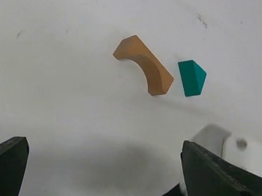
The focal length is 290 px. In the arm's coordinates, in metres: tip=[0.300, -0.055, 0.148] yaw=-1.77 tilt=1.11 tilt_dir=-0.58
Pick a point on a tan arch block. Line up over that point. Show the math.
Tan arch block: at (145, 64)
Going straight down, the gripper lands at: (17, 143)
Offset right in the picture ≈ 0.143 m
Offset up in the picture ≈ 0.093 m
Picture right, in the arm's axes = (cos(yaw), sin(yaw)) = (cos(-1.77), sin(-1.77)) = (-0.198, -0.980)
Picture up, in the arm's axes = (-sin(yaw), cos(yaw)) = (0.980, -0.198)
Move = offset right × picture right + offset up × picture up = 0.143 × (-0.198, -0.980) + 0.093 × (0.980, -0.198) = (0.063, -0.159) m
New position = tip + move = (0.300, -0.055) + (0.063, -0.159) = (0.363, -0.214) m
Length of the move = √(0.063² + (-0.159)²) = 0.171 m
Lined up to begin with (within 0.02 m)? 0.171 ≥ 0.02, so no
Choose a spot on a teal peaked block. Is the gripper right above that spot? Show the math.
Teal peaked block: at (192, 77)
Going straight down, the gripper lands at: (17, 143)
Offset right in the picture ≈ 0.218 m
Offset up in the picture ≈ 0.087 m
Picture right, in the arm's axes = (cos(yaw), sin(yaw)) = (cos(-1.77), sin(-1.77)) = (-0.198, -0.980)
Picture up, in the arm's axes = (-sin(yaw), cos(yaw)) = (0.980, -0.198)
Move = offset right × picture right + offset up × picture up = 0.218 × (-0.198, -0.980) + 0.087 × (0.980, -0.198) = (0.042, -0.231) m
New position = tip + move = (0.300, -0.055) + (0.042, -0.231) = (0.342, -0.286) m
Length of the move = √(0.042² + (-0.231)²) = 0.235 m
Lined up (within 0.02 m)? 0.235 ≥ 0.02, so no
